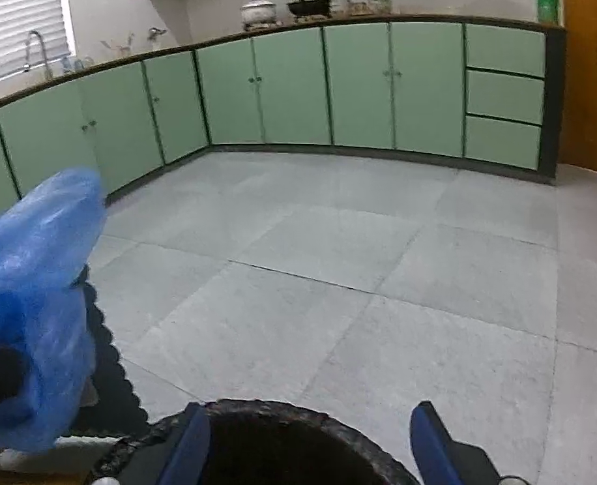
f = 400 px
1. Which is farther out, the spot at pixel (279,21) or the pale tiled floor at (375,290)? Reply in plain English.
The more distant is the spot at pixel (279,21).
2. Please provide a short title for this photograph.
Robot gripper in a kitchen
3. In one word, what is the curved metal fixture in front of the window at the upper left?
Faucet
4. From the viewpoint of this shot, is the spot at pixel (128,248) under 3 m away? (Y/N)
Y
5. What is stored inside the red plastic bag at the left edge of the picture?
The plastic bag at the left edge is blue, not red, and its contents cannot be clearly identified.
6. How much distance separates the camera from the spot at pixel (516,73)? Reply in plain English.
The depth is 1.48 m.
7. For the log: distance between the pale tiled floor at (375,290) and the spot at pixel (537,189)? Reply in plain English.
Straight line: 1.10 m.
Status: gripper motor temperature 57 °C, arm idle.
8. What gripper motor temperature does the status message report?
57 °C
